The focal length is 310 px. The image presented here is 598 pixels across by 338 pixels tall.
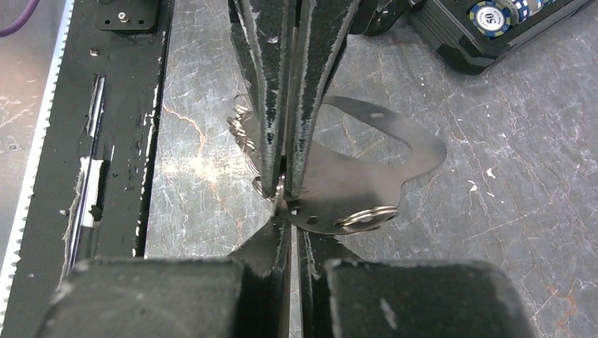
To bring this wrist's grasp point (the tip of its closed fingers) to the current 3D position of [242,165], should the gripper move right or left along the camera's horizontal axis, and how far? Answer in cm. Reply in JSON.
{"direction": "left", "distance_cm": 5.6}

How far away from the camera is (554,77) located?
33.8cm

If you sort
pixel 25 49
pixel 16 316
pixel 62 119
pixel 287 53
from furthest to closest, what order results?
pixel 25 49 → pixel 62 119 → pixel 16 316 → pixel 287 53

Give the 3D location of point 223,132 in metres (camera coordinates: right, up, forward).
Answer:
(-0.080, 0.041, 0.326)

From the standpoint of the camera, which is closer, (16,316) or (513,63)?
(16,316)

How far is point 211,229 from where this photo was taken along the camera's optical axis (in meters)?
0.301

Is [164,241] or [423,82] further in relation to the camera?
[423,82]

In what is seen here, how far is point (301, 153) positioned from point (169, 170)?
257 millimetres

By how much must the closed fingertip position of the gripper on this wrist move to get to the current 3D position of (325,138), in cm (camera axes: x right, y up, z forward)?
(3.1, 5.0, 17.4)

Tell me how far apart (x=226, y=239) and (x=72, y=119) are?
21.7 centimetres

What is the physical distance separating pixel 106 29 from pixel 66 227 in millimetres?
225

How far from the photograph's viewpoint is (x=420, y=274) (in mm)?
33

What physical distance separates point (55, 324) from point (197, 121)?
31.9cm

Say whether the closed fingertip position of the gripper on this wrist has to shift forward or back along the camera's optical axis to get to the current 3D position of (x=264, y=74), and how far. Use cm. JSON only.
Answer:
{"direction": "back", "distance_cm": 6.3}

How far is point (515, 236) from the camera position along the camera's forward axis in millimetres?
295

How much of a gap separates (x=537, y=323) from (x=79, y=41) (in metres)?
0.561

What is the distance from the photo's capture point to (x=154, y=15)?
1.155ft

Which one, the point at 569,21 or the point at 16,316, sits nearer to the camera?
the point at 16,316

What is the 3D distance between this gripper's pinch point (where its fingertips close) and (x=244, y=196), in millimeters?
168

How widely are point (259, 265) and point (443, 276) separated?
48mm

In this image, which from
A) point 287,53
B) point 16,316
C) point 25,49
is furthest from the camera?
point 25,49

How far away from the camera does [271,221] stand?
0.368ft

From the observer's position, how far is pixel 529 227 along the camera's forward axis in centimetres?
29.7

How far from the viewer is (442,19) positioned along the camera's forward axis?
301 mm

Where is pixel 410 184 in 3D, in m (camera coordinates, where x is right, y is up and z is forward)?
(0.115, -0.014, 0.310)

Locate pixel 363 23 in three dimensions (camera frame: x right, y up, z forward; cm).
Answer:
(3.1, 6.9, 14.3)

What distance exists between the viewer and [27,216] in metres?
0.303
